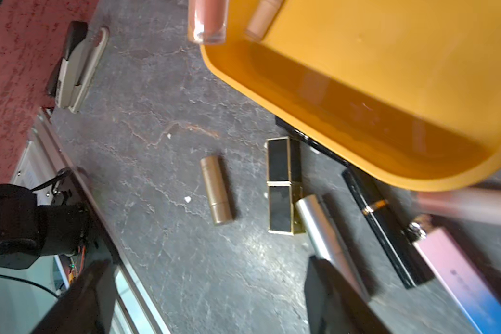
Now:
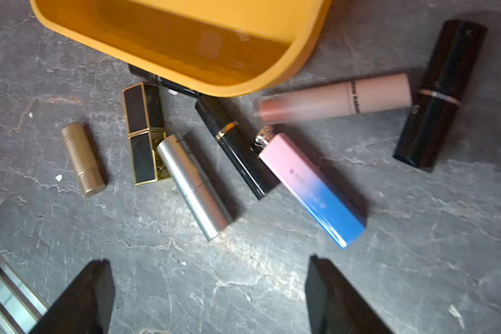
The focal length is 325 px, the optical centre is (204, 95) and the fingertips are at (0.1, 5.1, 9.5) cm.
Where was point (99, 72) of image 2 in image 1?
[239, 113]
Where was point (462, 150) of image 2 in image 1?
out of view
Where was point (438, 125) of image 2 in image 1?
out of view
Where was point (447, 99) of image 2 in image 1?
out of view
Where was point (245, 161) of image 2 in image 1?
[396, 246]
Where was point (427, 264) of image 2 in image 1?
out of view
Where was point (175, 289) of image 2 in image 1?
out of view
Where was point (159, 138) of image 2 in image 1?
[298, 193]
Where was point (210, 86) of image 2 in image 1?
[366, 163]
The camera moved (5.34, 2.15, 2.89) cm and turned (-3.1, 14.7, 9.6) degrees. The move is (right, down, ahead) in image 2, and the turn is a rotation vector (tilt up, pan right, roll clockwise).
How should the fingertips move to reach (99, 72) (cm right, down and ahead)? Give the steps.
Same point in image 1: (239, 113)
Lens distortion: small
With the camera's turn undone = (239, 113) rotated by (3.1, -14.7, -9.6) degrees = (157, 96)
Disparity in x = 157 - 99 = 58 px
Pixels from centre = 157 - 204 = -47 px
Depth = (focal length * move right - pixels from centre * move ahead) / disparity = (325 * 5.34 - (-47) * 2.89) / 58 = (1735.5 - (-135.83)) / 58 = 1871.33 / 58 = 32.3 cm
Right of the camera = (x - centre x) * depth / focal length = (99 - 204) * 32.3 / 325 = -10.4 cm
Down from the camera = (y - centre y) * depth / focal length = (72 - 95) * 32.3 / 325 = -2.3 cm
From the fingertips = (right, down, depth) - fingertips = (-10.4, -2.3, 32.3) - (0.1, 5.1, 9.5) = (-10.5, -7.4, 22.8) cm
Is that point where the fingertips would close? no
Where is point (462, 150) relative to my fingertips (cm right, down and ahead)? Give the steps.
Same point in image 1: out of view, so can't triangulate
Estimated depth: about 17.9 cm
Right of the camera: about 14.3 cm
Down from the camera: about 2.8 cm
From the fingertips = (right, down, depth) - fingertips = (14.3, 2.8, 17.9) - (0.1, 5.1, 9.5) = (14.2, -2.3, 8.4) cm
Is that point where the fingertips would close? no
